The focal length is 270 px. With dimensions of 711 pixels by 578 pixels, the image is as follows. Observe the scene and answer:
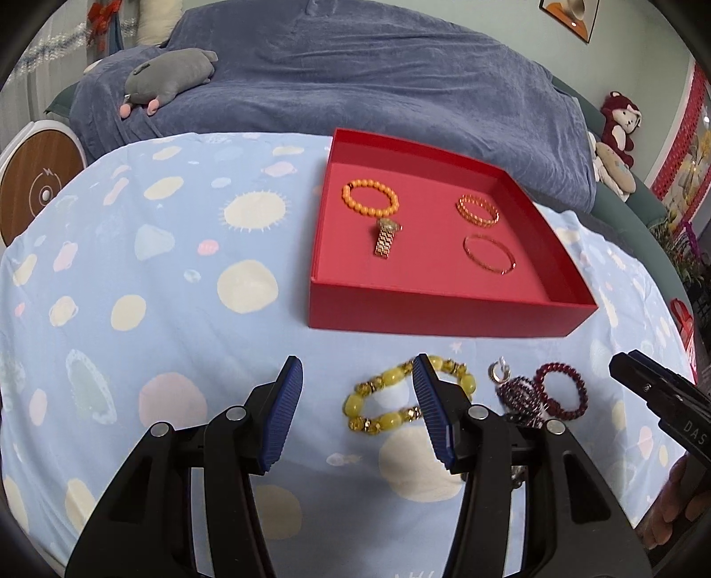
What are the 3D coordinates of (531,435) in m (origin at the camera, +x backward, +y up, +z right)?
(-0.066, -0.048, 0.057)

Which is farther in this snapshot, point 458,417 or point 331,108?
point 331,108

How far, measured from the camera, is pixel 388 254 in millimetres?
230

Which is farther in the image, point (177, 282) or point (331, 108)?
point (331, 108)

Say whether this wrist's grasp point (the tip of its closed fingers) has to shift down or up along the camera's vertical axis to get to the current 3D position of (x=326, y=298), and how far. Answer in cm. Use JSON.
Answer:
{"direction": "up", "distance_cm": 3.0}

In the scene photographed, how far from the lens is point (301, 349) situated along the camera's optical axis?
0.164m

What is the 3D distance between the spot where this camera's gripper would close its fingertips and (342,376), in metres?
0.033

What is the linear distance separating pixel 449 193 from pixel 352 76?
923 mm

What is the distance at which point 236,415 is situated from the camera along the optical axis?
0.239 ft

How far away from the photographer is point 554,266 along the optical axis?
0.229 metres

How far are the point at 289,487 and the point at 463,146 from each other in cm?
95.5

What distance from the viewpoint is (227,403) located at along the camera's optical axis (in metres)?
0.133

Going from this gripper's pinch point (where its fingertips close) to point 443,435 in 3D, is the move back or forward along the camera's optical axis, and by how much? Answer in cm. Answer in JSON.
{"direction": "back", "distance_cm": 5.8}

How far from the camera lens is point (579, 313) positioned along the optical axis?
170mm

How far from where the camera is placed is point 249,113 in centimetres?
65.0

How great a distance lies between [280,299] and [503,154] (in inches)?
38.08

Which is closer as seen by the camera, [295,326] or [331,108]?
[295,326]

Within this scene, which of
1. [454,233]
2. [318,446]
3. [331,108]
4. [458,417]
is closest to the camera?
[458,417]

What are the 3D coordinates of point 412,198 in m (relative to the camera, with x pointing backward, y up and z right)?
(-0.297, 0.103, 0.065)

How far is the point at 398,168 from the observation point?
326 mm

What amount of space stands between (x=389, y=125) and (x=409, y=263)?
0.685 meters

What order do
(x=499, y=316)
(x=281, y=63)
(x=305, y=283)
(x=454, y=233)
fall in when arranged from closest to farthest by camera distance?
1. (x=499, y=316)
2. (x=305, y=283)
3. (x=454, y=233)
4. (x=281, y=63)

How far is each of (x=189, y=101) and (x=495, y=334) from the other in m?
1.028

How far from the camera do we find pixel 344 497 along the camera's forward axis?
0.369 ft

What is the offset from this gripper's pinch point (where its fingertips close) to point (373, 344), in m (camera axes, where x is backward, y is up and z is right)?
(-0.044, -0.001, 0.012)

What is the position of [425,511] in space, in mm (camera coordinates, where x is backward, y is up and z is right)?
(-110, -123, 38)

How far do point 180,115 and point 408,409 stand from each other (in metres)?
0.972
